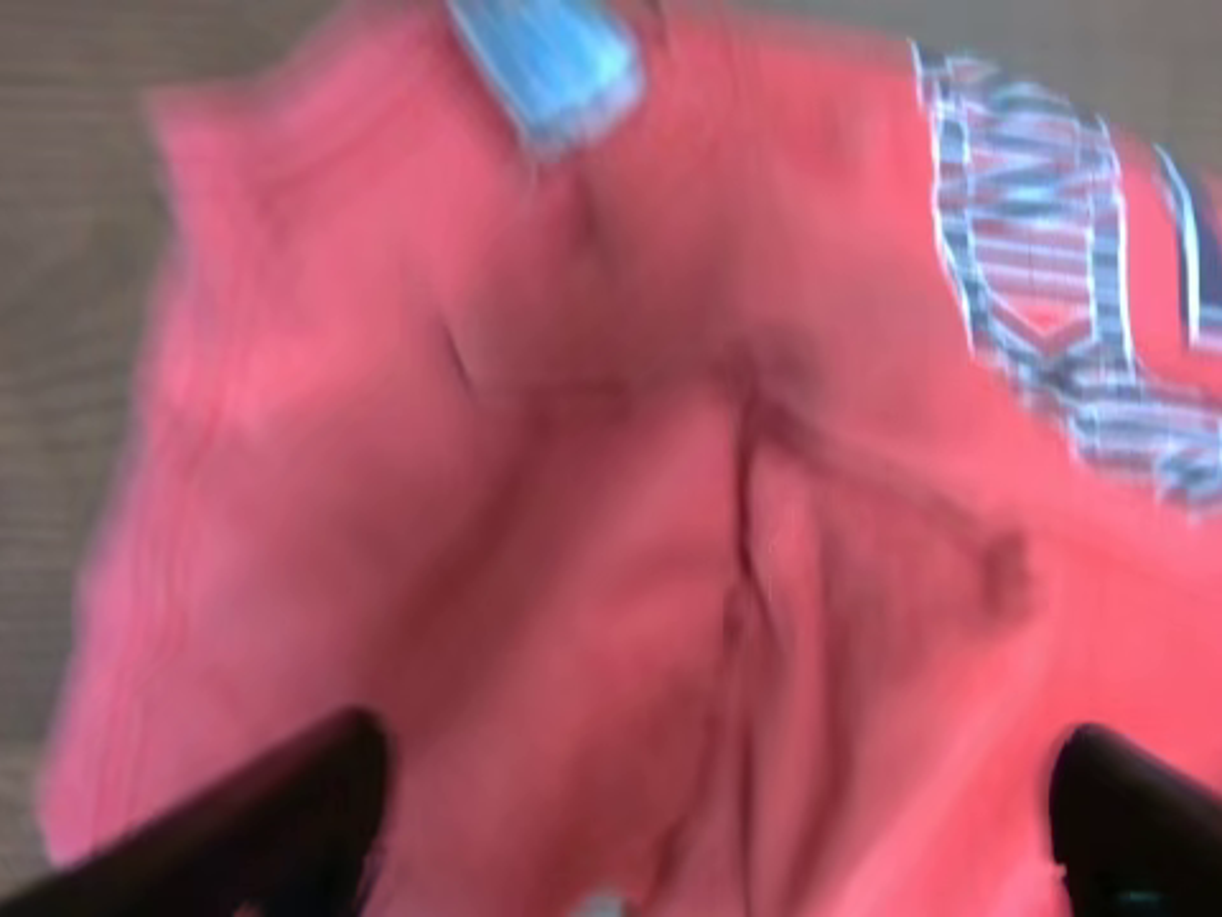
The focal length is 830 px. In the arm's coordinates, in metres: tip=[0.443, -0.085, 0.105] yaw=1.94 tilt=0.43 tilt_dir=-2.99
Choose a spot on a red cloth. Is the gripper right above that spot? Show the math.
Red cloth: at (602, 492)
Where the gripper would land: (679, 585)
Offset right in the picture ≈ -0.018 m
Offset up in the picture ≈ 0.022 m
Picture right, in the arm's axes = (cos(yaw), sin(yaw)) = (cos(1.94), sin(1.94)) = (-0.361, 0.933)
Picture up, in the arm's axes = (-sin(yaw), cos(yaw)) = (-0.933, -0.361)
Move = offset right * picture right + offset up * picture up = -0.018 * (-0.361, 0.933) + 0.022 * (-0.933, -0.361) = (-0.014, -0.025) m
New position = tip + move = (0.443, -0.085) + (-0.014, -0.025) = (0.429, -0.110) m
Length of the move = sqrt((-0.014)^2 + (-0.025)^2) = 0.029 m
Lined up (within 0.02 m)? 0.029 >= 0.02, so no
